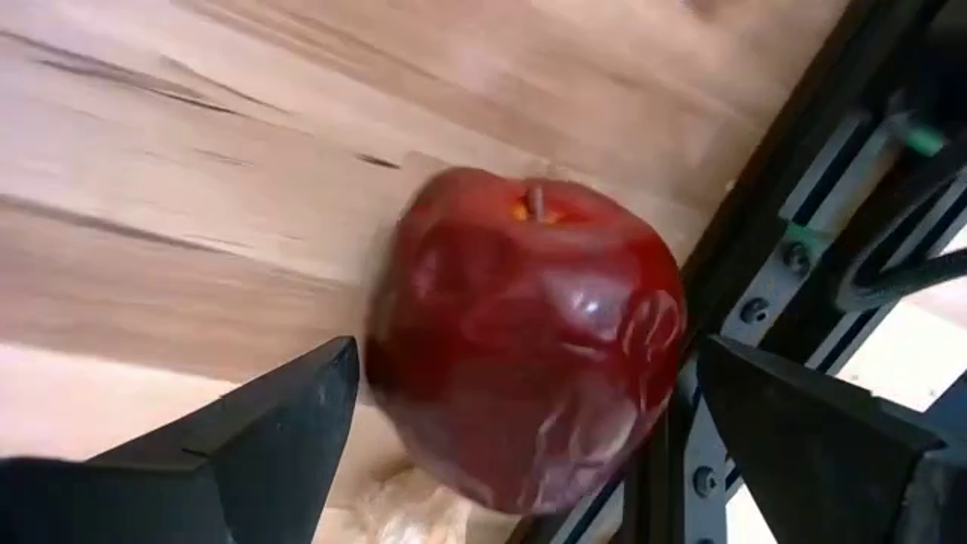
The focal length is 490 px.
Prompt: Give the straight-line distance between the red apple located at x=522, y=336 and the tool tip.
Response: 1.8 centimeters

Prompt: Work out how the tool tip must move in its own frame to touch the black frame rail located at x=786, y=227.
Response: 7.5 centimeters to the right, then 1.8 centimeters up, then 4.4 centimeters forward

